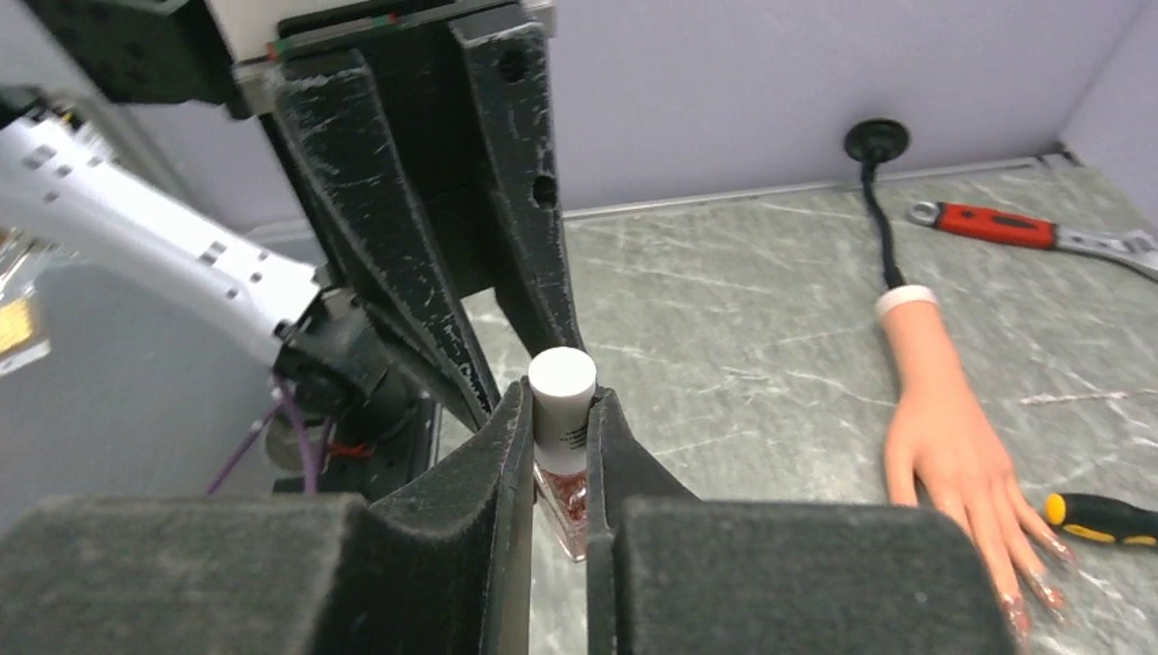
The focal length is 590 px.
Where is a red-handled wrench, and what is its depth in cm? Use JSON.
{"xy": [994, 225], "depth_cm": 58.3}
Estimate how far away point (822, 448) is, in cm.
46.8
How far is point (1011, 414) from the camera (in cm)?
47.1
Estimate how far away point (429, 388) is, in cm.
18.0
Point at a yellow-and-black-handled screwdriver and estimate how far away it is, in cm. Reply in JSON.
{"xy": [1104, 519], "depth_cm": 38.9}
